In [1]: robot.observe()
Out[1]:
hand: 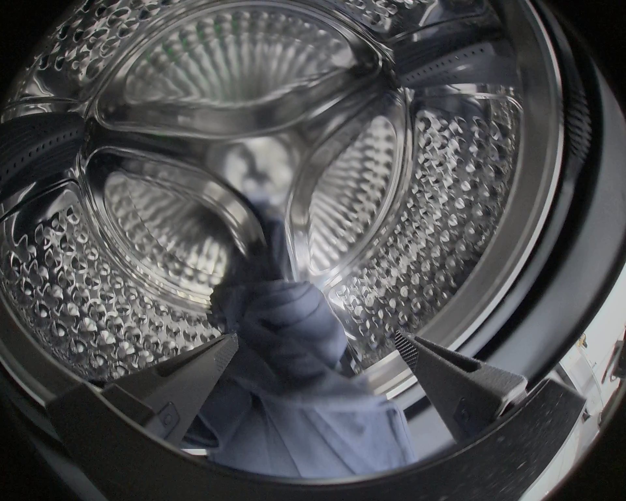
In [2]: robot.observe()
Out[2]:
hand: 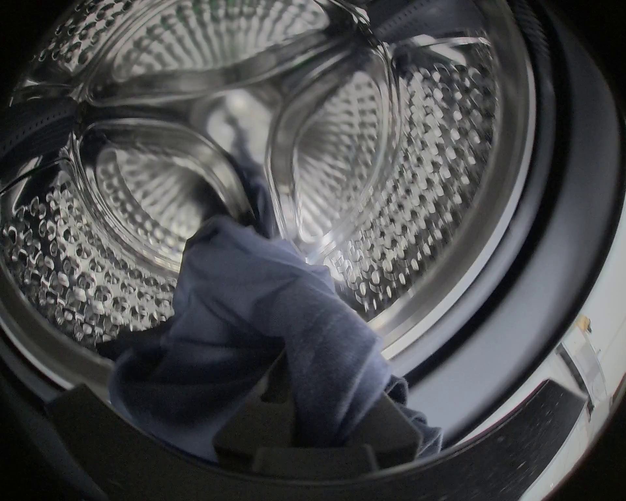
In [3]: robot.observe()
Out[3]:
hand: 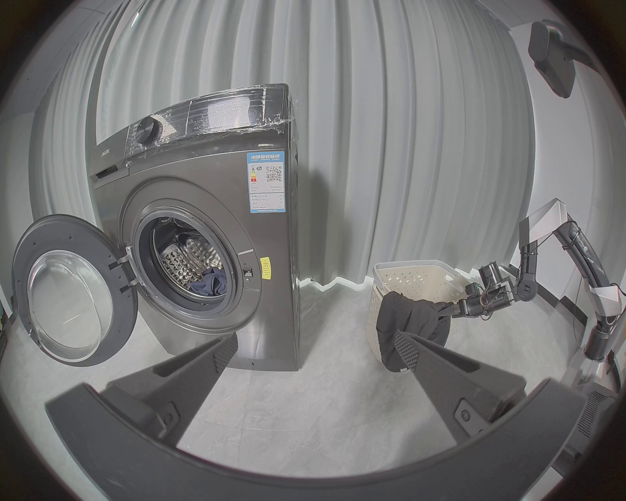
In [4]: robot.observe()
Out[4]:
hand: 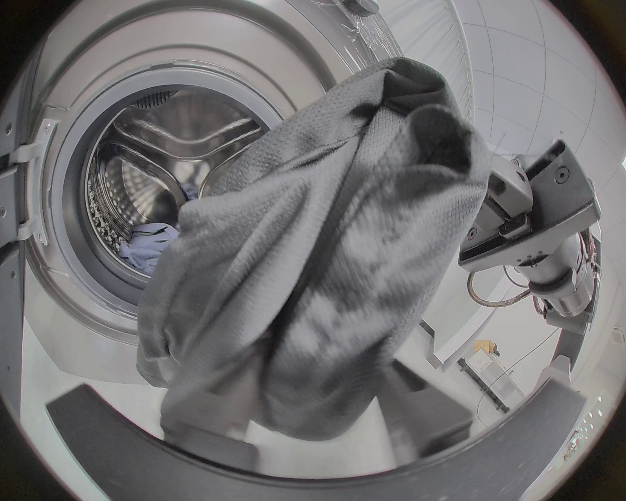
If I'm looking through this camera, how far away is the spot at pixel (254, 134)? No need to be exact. 366 millimeters.
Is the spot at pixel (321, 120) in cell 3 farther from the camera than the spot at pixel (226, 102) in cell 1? Yes.
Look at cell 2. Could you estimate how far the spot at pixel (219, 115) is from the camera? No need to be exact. 144 millimeters.
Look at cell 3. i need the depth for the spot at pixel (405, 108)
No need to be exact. 648 millimeters.
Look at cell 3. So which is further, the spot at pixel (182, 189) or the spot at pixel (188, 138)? The spot at pixel (182, 189).
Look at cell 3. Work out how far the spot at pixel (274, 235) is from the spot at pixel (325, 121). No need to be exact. 704 millimeters.
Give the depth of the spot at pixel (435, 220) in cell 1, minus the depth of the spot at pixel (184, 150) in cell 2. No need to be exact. 83 millimeters.
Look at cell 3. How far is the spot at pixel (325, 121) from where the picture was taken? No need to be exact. 688 millimeters.
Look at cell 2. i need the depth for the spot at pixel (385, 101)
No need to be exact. 212 millimeters.
